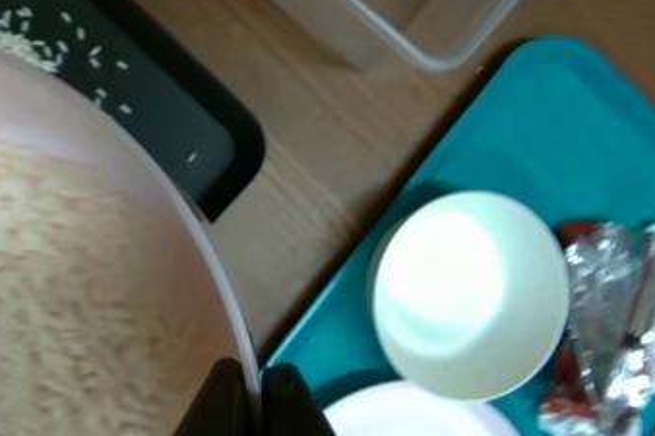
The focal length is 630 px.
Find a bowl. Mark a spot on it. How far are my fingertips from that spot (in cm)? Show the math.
Where the fingertips would meet: at (249, 389), depth ~ 9.5 cm
Bowl: at (471, 272), depth ~ 39.6 cm
Forward = object depth - fingertip depth = 39.6 - 9.5 = 30.1 cm
Right of the fingertips ~ 13.7 cm
Down from the fingertips ~ 3.3 cm
Distance = sqrt(forward**2 + right**2 + down**2) = sqrt(30.1**2 + 13.7**2 + 3.3**2) = 33.2 cm
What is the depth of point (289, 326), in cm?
38.6
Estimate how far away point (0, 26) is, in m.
0.350
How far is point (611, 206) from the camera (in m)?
0.426
